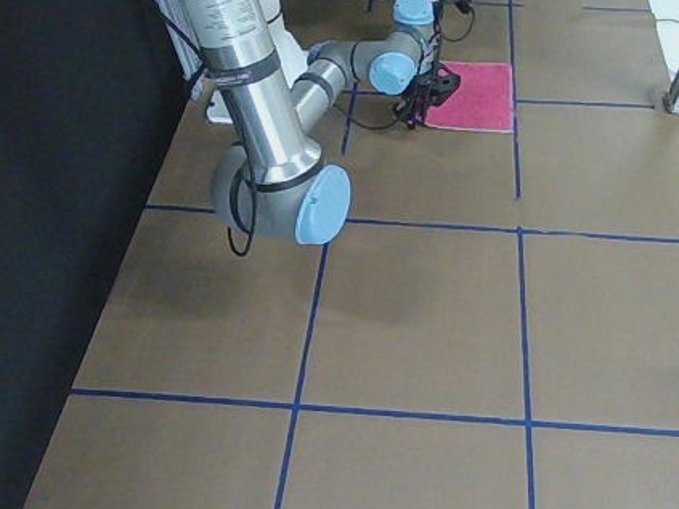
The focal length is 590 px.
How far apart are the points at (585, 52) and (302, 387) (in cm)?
114.2
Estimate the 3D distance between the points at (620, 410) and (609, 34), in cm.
106.6
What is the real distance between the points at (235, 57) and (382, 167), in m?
0.650
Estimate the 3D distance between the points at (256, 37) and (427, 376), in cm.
63.7
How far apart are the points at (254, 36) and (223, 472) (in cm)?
68.2
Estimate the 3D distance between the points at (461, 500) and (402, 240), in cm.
51.3
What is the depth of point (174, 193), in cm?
128.4
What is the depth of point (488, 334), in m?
1.097
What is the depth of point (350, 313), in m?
1.121
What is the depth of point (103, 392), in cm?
103.3
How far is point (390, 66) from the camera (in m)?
1.068
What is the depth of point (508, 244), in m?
1.218
